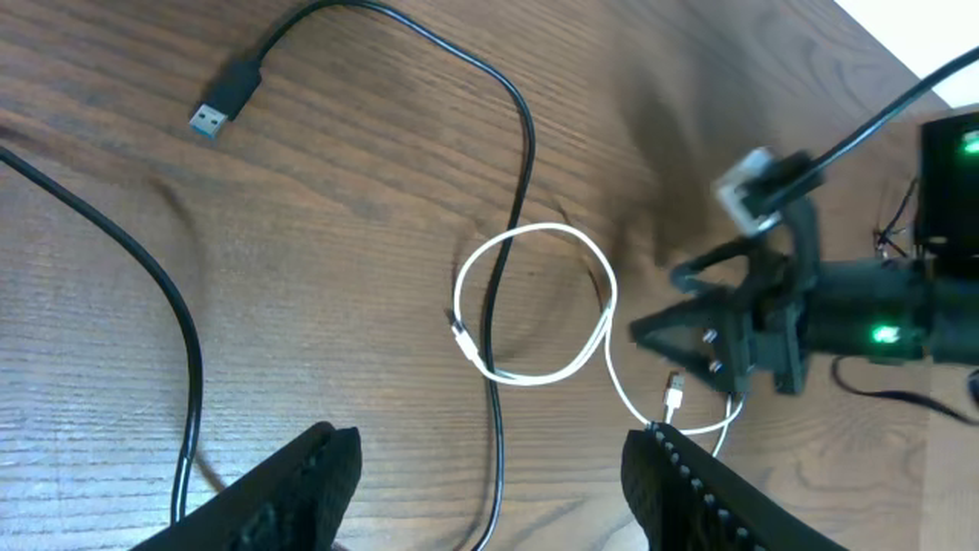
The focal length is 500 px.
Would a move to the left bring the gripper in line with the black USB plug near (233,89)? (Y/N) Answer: Y
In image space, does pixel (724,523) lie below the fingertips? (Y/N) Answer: Y
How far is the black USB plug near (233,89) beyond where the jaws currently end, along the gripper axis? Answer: 18.5 cm
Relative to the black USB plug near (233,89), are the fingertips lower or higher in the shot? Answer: lower
